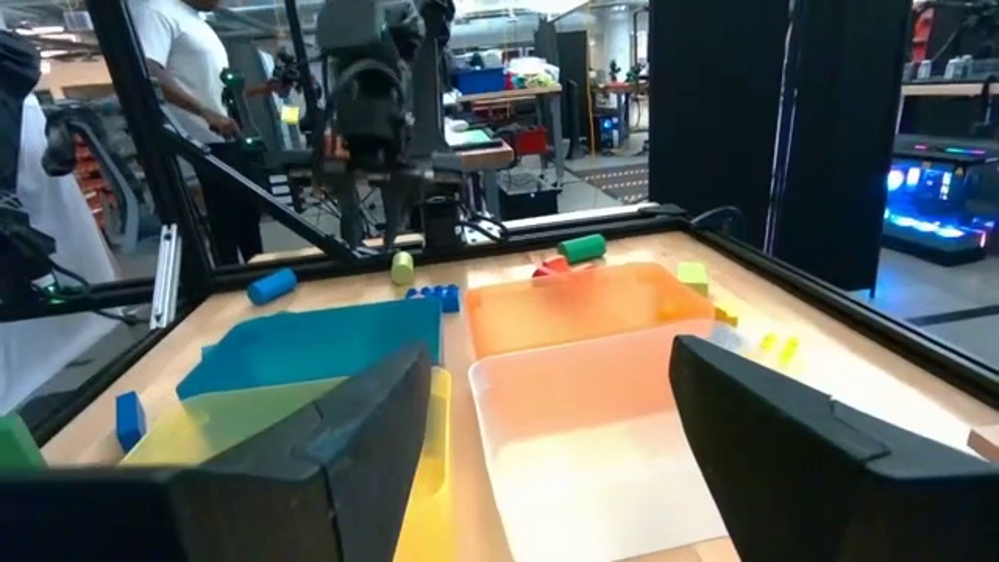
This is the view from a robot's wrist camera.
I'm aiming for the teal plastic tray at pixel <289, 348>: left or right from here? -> left
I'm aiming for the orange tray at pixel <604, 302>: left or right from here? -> right
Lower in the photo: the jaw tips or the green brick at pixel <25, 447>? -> the green brick at pixel <25, 447>
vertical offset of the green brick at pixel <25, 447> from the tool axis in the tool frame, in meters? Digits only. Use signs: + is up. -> -0.17
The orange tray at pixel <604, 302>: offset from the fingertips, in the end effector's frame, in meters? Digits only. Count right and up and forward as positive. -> (0.09, -0.13, 0.36)
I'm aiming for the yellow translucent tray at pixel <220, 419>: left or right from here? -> left
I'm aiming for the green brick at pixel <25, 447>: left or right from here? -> left
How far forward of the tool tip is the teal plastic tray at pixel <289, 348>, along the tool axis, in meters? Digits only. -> 0.31
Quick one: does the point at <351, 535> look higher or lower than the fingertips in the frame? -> lower
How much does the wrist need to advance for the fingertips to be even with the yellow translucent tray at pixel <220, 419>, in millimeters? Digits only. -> 200
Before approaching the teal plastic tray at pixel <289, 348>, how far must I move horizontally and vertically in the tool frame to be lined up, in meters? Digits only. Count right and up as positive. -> (-0.20, -0.16)
